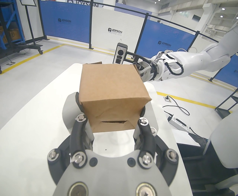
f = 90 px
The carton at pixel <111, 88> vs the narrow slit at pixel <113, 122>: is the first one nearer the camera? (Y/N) Y
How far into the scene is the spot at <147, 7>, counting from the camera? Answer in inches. 138.1 in
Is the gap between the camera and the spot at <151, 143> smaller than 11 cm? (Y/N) Y
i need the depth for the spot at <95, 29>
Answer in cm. 244.2 cm
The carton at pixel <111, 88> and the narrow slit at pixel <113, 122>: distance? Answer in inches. 1.9 in
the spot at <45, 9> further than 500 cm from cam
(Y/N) N
